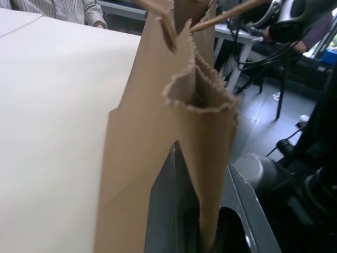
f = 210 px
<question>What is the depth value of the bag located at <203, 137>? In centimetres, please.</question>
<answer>Depth: 5.5 centimetres.</answer>
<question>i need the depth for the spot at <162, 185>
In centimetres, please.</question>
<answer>6.7 centimetres.</answer>
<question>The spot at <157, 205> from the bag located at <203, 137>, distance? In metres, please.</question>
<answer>Around 0.026 metres, point to point.</answer>
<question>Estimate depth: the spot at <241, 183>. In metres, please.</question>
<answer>0.070 metres.</answer>
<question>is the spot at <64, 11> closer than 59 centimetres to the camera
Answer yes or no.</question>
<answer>no</answer>
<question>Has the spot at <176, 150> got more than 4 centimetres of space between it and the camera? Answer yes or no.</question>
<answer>yes</answer>
